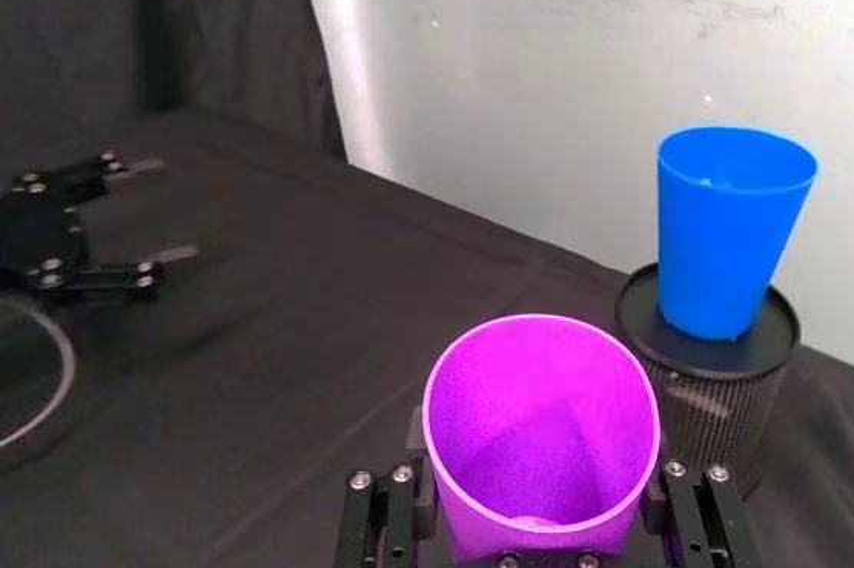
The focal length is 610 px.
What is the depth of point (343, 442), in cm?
34.6
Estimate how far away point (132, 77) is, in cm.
76.8
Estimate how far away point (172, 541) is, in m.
0.298
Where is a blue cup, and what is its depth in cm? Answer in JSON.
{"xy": [711, 198], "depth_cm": 23.1}
